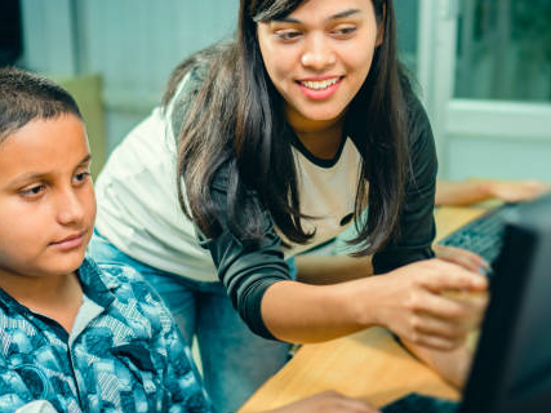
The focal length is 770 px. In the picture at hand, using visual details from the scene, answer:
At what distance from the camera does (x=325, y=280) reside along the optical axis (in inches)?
52.8

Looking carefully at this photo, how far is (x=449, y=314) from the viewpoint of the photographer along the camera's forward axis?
2.20 ft

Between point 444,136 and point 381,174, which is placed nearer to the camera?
point 381,174

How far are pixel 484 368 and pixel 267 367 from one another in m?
1.08

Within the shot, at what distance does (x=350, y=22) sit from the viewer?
0.99 metres

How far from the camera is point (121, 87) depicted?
3.00 m

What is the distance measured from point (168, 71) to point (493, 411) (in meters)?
2.65

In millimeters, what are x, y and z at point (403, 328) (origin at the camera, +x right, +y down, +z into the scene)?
(122, 116, 729)

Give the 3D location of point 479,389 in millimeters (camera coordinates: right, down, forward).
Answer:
(106, 95, 396)

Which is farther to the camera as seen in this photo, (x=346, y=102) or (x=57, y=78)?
(x=57, y=78)

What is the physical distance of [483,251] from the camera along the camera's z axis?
3.48 ft

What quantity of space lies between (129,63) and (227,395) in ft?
5.99

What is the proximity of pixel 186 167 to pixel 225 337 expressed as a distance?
47cm

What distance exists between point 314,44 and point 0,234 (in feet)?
1.45

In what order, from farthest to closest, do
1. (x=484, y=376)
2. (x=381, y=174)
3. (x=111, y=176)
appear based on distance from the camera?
(x=111, y=176)
(x=381, y=174)
(x=484, y=376)

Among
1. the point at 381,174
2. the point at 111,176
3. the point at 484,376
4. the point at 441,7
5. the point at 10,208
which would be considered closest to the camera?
the point at 484,376

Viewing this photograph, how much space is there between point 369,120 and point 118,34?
6.78ft

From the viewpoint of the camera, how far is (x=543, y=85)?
261 cm

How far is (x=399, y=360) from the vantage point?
99 centimetres

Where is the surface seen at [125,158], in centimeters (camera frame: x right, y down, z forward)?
(-26, -8, 134)

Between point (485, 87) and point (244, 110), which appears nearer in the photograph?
point (244, 110)

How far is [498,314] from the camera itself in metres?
0.37

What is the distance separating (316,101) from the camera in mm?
1012
